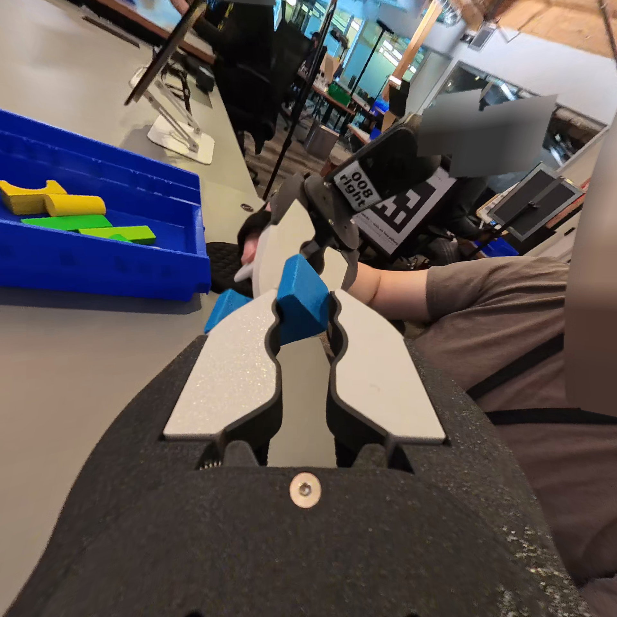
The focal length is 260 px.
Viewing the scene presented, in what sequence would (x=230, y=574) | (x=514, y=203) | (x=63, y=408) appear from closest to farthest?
(x=230, y=574)
(x=63, y=408)
(x=514, y=203)

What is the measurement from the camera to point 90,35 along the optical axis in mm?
970

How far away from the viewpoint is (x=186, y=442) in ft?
0.200

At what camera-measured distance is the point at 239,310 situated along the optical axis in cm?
10.9

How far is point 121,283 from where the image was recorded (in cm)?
32.3

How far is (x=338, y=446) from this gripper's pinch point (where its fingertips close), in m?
0.285

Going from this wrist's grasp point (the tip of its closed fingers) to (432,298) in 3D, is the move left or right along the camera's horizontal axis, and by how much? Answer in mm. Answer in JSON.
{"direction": "right", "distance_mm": 217}

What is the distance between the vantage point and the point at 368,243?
863 millimetres

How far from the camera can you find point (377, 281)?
511 mm

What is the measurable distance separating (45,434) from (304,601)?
0.308 m

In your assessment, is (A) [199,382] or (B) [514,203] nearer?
(A) [199,382]

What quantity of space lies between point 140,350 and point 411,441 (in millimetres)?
338

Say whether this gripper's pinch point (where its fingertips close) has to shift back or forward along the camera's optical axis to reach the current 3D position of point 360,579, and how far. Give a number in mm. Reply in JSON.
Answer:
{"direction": "back", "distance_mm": 105}

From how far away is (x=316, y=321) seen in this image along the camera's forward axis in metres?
0.121

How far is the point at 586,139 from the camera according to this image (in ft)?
12.492

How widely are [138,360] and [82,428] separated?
3.18 inches

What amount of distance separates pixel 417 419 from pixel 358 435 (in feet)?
0.052

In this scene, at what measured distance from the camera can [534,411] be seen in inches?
12.44

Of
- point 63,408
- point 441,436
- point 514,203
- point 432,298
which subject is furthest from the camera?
point 514,203

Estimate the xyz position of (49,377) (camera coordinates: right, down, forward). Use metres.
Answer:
(-0.256, 0.068, 0.255)

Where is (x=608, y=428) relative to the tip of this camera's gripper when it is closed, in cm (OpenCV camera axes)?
(31.9, 13.5, 13.0)

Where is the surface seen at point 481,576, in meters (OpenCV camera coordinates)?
(0.027, 0.041, 0.040)

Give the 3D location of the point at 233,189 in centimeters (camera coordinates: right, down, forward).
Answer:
(-19.8, -31.6, 68.6)

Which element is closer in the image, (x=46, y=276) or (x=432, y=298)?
(x=46, y=276)

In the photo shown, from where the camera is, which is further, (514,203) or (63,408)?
(514,203)

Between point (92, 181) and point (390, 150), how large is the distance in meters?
0.445

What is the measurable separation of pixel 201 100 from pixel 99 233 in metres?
1.086
